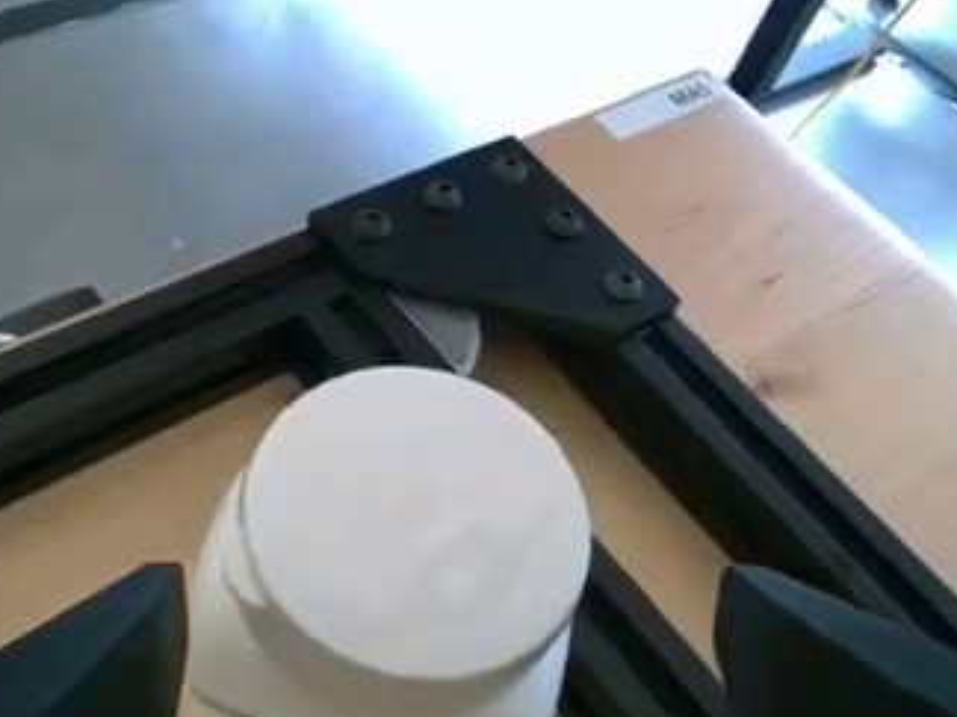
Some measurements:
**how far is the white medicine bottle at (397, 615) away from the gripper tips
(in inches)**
0.6 inches

